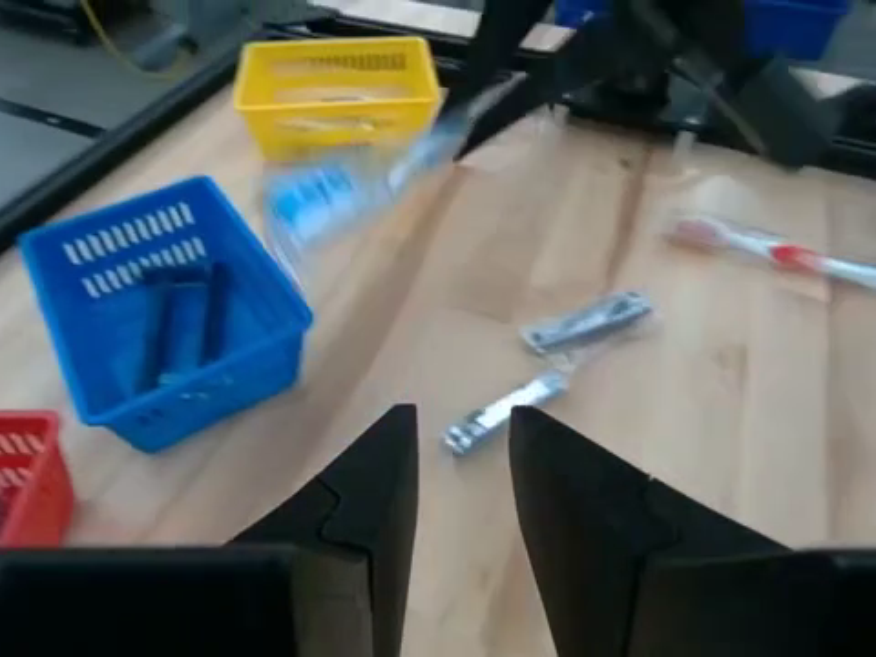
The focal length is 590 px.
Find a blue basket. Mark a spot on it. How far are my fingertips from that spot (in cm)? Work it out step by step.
Where the fingertips would meet: at (468, 437), depth ≈ 11.0 cm
Blue basket: at (176, 227), depth ≈ 37.5 cm
Forward = object depth − fingertip depth = 37.5 − 11.0 = 26.5 cm
Right of the fingertips ≈ -16.2 cm
Down from the fingertips ≈ -8.7 cm
Straight-line distance = √(forward² + right² + down²) = √(26.5² + (-16.2)² + (-8.7)²) = 32.3 cm
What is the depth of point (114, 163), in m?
0.471
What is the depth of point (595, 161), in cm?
48.3
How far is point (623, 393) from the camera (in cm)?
33.3
